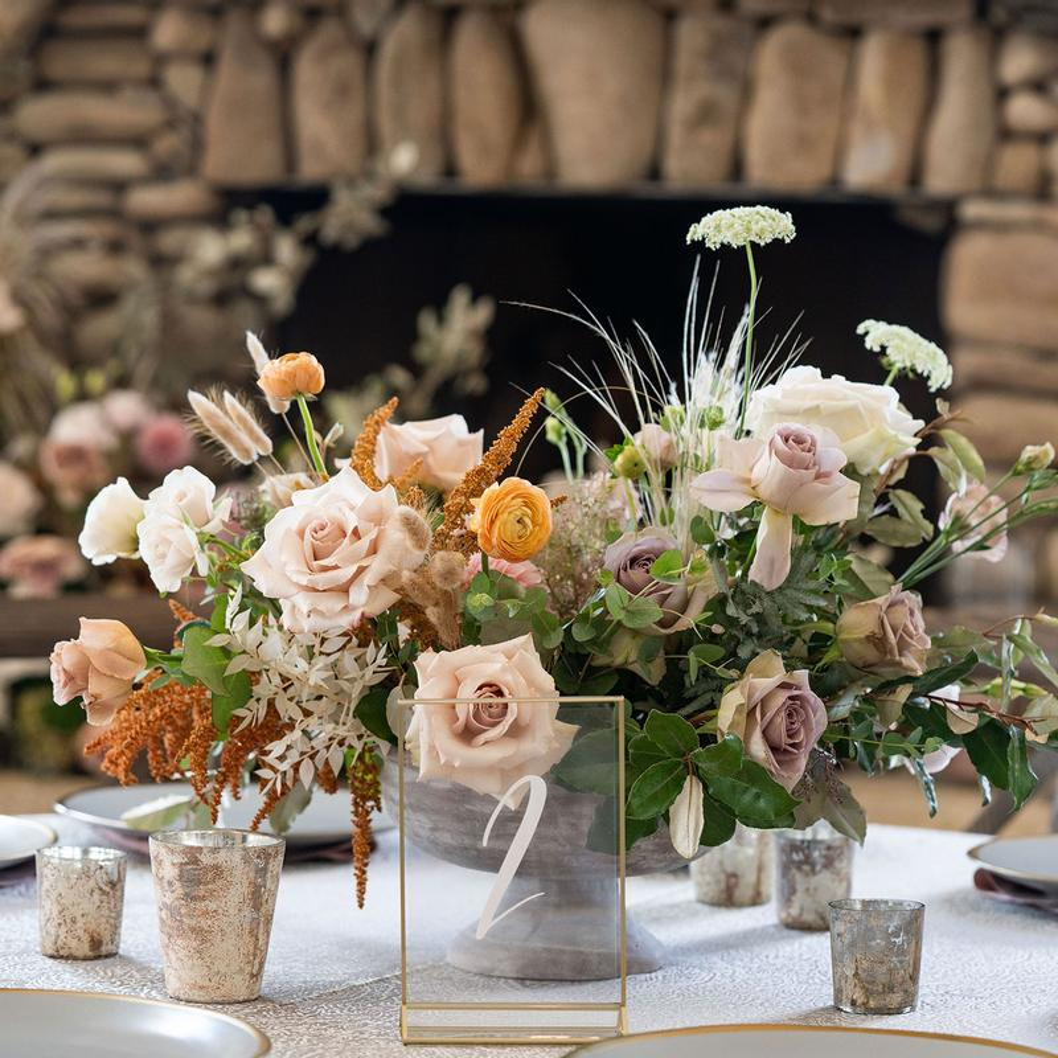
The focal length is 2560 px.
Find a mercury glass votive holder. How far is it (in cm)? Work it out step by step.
Position in the image: (214, 910)
Opposite edges: (212, 1001), (217, 829)
Size in the image = √((217 − 212)² + (1001 − 829)²) = 172 px
True size ≈ 9.8 cm
Distance = focal length × true size ÷ size in the image = 2560 × 9.8 ÷ 172 = 145.9 cm
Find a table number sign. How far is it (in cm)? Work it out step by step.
Position in the image: (511, 869)
Opposite edges: (505, 700), (516, 1041)
Size in the image = √((516 − 505)² + (1041 − 700)²) = 341 px
True size ≈ 19.4 cm
Distance = focal length × true size ÷ size in the image = 2560 × 19.4 ÷ 341 = 145.6 cm
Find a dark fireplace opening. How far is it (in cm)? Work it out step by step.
Position in the image: (612, 287)
Opposite edges: (300, 292), (935, 287)
Size in the image = √((935 − 300)² + (292 − 287)²) = 635 px
True size ≈ 113.9 cm
Distance = focal length × true size ÷ size in the image = 2560 × 113.9 ÷ 635 = 459.2 cm
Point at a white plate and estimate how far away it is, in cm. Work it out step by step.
Position in the image: (233, 815)
Opposite edges: (58, 802), (384, 828)
Size in the image = √((384 − 58)² + (828 − 802)²) = 327 px
True size ≈ 24.7 cm
Distance = focal length × true size ÷ size in the image = 2560 × 24.7 ÷ 327 = 193.4 cm
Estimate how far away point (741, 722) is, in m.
1.45
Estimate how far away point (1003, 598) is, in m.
4.53
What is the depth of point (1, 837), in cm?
181.2
